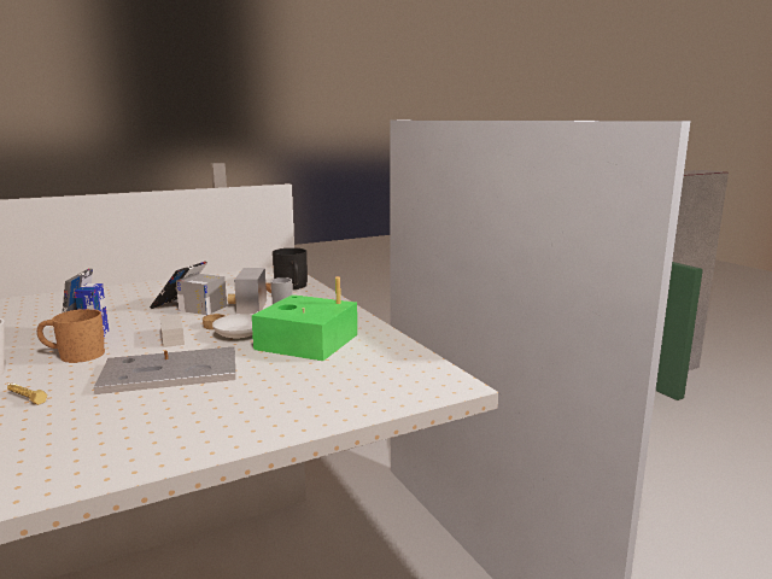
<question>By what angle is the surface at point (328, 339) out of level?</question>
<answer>about 90 degrees</answer>
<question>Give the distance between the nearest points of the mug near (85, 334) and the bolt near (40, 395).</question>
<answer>about 11.2 cm</answer>
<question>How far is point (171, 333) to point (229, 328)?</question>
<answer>about 11.6 cm</answer>
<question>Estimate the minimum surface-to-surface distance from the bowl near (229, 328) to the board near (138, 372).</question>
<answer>about 4.8 cm</answer>
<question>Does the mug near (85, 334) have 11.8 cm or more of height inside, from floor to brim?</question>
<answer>no</answer>
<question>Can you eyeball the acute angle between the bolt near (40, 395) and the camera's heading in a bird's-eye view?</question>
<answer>about 60 degrees</answer>
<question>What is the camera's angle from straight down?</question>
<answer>about 74 degrees</answer>
